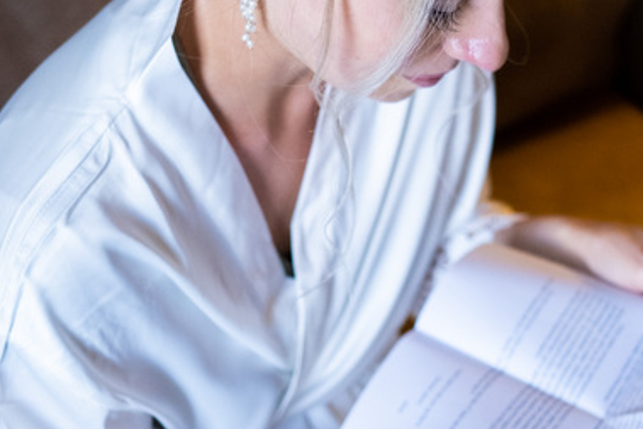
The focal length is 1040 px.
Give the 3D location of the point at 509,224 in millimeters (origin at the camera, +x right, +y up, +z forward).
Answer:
(201, -11, 1104)

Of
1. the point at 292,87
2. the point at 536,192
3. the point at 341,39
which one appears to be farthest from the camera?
the point at 536,192

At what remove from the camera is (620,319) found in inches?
37.2

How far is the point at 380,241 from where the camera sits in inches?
39.5

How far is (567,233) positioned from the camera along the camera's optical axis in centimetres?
105

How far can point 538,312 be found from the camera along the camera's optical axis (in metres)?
0.94

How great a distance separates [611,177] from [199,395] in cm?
76

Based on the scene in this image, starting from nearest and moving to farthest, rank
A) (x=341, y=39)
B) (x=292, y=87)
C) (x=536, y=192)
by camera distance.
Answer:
1. (x=341, y=39)
2. (x=292, y=87)
3. (x=536, y=192)

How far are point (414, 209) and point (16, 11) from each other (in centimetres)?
47

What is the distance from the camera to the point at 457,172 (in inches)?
42.4

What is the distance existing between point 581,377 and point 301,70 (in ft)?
1.15

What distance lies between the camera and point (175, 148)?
2.66ft

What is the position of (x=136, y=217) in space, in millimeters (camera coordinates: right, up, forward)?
(-139, -3, 796)

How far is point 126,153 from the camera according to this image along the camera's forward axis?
31.0 inches

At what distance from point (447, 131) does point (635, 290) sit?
0.24 m

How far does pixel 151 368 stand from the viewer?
84 cm

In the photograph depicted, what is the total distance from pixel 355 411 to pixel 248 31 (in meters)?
0.31

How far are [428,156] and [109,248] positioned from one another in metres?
0.37

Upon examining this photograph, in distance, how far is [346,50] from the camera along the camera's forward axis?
29.5 inches

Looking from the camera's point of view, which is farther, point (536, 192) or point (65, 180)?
point (536, 192)

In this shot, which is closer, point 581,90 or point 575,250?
point 575,250

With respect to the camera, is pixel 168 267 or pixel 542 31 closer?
pixel 168 267

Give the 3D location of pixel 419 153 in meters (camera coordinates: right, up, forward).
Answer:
(0.10, 0.06, 1.02)
